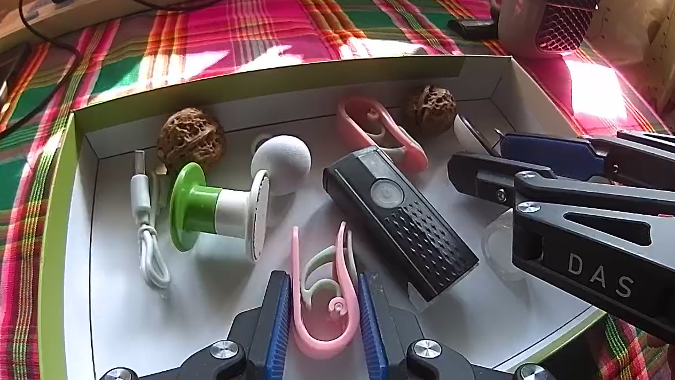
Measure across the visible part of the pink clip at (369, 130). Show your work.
Real size ≈ 4.7 cm
Edge pixels: (341, 101), (409, 173)
Size in the image = √((409 − 341)² + (173 − 101)²) = 99 px
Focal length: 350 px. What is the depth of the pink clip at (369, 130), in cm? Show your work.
Depth = focal length × real size ÷ size in the image = 350 × 4.7 ÷ 99 = 16.6 cm
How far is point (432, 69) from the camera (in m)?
0.17
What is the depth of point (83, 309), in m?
0.11
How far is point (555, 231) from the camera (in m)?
0.07
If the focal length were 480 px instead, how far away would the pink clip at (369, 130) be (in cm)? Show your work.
Depth = focal length × real size ÷ size in the image = 480 × 4.7 ÷ 99 = 22.8 cm
